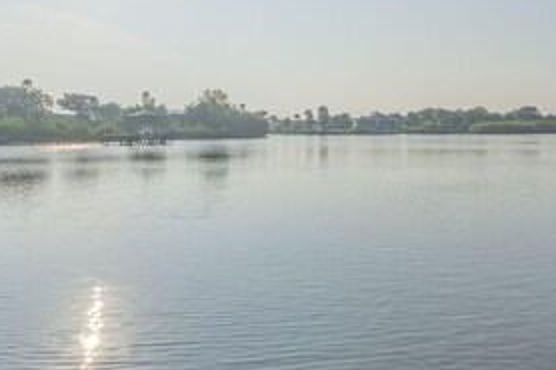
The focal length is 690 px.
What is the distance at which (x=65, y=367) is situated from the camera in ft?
30.7

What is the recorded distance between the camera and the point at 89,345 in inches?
406

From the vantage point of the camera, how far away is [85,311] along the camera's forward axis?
12.2 m

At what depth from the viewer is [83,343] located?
10401 millimetres

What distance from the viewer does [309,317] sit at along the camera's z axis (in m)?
10.9

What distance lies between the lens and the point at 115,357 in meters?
9.69

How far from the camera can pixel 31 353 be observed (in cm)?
1003

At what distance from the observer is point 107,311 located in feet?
39.7
